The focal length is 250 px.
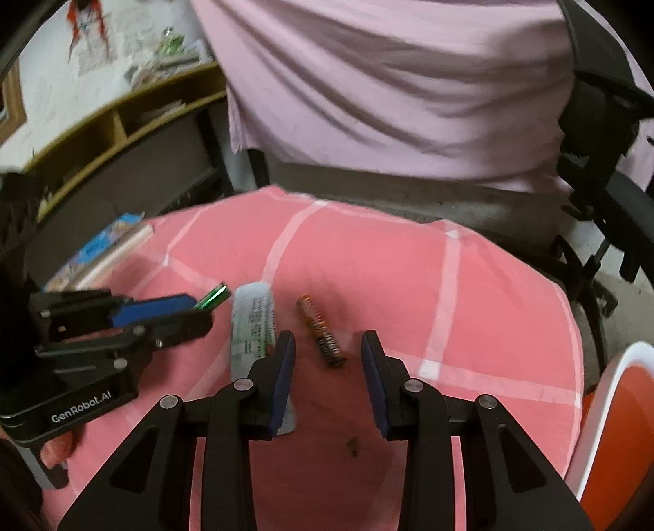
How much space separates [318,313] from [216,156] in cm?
130.3

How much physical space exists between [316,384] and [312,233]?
3.81 inches

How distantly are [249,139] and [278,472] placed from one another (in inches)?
41.14

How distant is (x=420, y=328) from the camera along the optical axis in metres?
0.119

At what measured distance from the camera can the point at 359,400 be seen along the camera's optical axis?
101 mm

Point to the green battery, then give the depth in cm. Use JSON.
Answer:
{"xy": [213, 298], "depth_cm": 14.2}

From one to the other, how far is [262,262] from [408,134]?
0.728m

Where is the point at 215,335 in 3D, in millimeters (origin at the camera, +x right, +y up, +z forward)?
(-63, -36, 132)

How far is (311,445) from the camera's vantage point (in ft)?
0.293

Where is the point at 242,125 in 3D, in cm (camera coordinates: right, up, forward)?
(-32.0, 57.4, 82.1)

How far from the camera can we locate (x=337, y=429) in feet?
0.308

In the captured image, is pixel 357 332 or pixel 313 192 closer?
pixel 357 332

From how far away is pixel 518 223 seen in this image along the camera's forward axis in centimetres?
75.6

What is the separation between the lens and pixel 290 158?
2.845 ft

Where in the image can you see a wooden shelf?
(123, 119)

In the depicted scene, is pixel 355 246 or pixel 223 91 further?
pixel 223 91

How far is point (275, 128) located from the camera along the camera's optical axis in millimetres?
780

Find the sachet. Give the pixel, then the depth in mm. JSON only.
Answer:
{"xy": [254, 327], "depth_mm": 128}

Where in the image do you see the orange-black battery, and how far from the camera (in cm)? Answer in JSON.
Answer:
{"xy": [323, 333], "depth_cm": 12.1}

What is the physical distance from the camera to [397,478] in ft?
0.244

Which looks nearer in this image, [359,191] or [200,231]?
[200,231]
